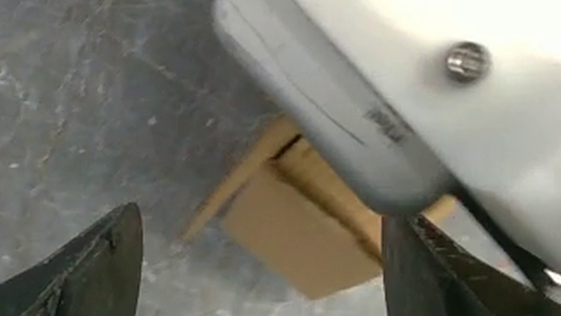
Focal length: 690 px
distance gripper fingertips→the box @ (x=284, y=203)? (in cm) 7.0
